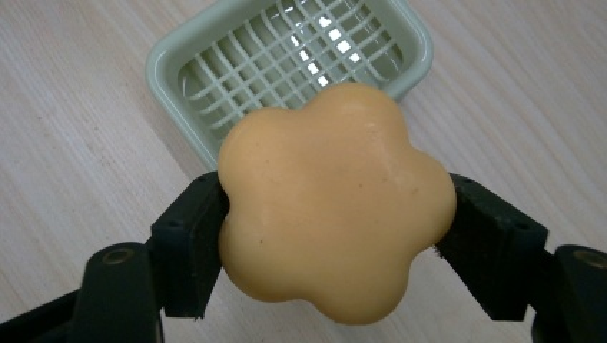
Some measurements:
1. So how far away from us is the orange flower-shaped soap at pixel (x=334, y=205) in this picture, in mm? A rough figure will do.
73 millimeters
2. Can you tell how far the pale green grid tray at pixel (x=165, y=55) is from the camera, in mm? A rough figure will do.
137 millimeters
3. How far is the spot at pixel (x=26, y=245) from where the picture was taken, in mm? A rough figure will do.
153 millimeters
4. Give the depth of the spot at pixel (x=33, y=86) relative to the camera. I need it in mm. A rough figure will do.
161 millimeters
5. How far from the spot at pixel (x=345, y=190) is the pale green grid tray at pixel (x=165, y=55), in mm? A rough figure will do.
110 millimeters
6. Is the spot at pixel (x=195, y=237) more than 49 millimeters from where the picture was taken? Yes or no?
Yes
